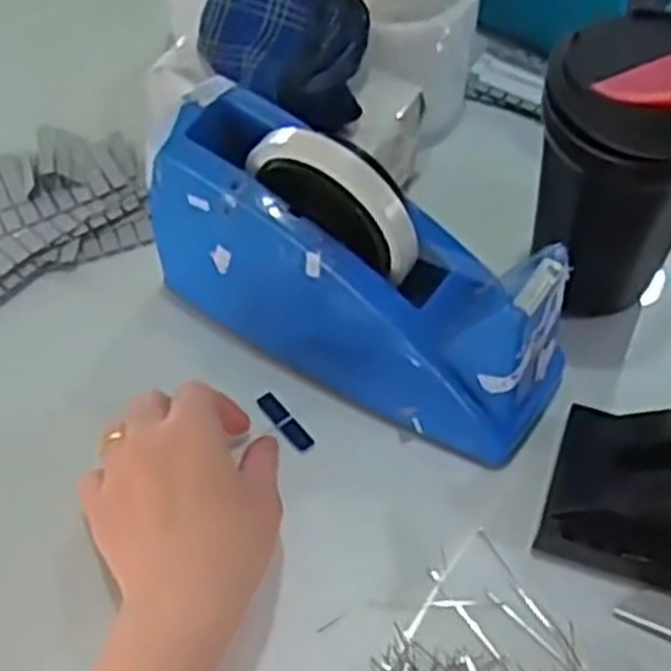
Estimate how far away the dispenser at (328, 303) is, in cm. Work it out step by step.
Edges: (151, 170), (563, 374)
Real size ≈ 21.9 cm
Size in the image = √((563 - 151)² + (374 - 170)²) = 460 px
Focal length ≈ 920 px
Distance = focal length · real size / size in the image = 920 · 21.9 / 460 = 43.8 cm
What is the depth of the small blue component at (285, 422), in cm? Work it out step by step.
Edges: (261, 396), (308, 449)
Real size ≈ 3.6 cm
Size in the image = √((308 - 261)² + (449 - 396)²) = 71 px
Distance = focal length · real size / size in the image = 920 · 3.6 / 71 = 46.6 cm
